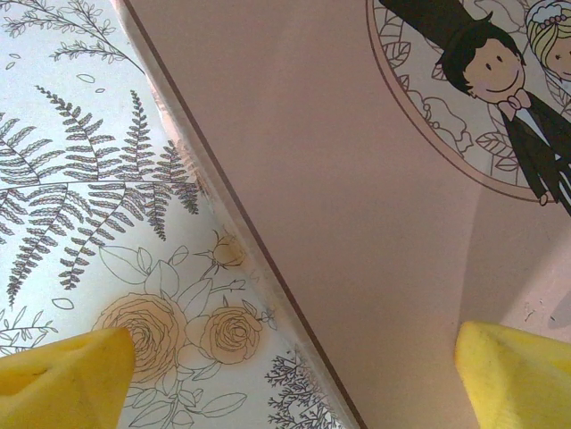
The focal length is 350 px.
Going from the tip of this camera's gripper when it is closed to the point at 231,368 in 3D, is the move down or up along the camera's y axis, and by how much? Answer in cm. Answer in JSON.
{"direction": "down", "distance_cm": 3.7}

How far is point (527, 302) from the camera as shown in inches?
3.86

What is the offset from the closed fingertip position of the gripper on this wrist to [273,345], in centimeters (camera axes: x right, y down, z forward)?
(-0.9, 2.8, 7.2)

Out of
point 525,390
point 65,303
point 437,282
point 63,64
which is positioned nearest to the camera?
point 525,390

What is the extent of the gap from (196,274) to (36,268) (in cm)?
7.0

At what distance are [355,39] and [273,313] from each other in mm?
123

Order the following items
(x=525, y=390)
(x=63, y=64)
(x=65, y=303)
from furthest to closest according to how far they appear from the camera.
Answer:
(x=63, y=64) > (x=65, y=303) > (x=525, y=390)

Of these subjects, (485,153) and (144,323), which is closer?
(485,153)

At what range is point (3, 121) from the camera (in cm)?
16.3

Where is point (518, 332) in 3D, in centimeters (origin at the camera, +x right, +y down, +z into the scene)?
(5.5, 2.8, 8.3)

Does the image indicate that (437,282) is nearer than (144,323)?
Yes

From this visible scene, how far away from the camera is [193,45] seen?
0.310 ft

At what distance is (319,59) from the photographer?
0.101m

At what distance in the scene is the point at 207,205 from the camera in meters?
0.173

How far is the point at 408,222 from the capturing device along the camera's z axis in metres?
0.096

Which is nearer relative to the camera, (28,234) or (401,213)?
(401,213)

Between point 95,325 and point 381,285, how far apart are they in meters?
0.129

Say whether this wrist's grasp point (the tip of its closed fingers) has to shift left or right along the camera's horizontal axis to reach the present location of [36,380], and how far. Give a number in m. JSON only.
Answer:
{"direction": "left", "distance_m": 0.051}

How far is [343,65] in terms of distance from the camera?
0.102m

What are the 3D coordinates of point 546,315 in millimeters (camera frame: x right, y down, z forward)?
(74, 29, 99)

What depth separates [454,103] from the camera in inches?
4.26

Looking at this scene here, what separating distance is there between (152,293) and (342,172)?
0.112m

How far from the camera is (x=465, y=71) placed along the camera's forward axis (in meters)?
0.111

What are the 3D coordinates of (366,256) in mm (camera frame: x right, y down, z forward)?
(21, 11, 92)

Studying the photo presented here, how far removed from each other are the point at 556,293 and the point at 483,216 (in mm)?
31

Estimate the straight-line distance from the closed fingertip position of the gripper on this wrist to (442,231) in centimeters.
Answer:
5.1

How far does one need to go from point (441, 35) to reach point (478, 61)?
15mm
